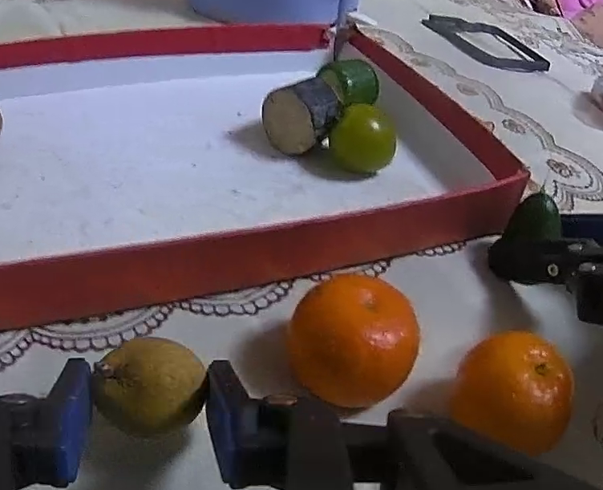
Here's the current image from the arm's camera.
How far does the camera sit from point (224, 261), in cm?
Point (224, 261) sits about 20.8 centimeters away.
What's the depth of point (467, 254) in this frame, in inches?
Maybe 10.8 inches.
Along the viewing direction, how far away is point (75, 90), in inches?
Its depth is about 12.8 inches.
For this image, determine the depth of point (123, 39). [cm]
32.8 centimeters, roughly.
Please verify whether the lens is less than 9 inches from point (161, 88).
No
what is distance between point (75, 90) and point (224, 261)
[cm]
Around 18.3 centimeters, point to point.
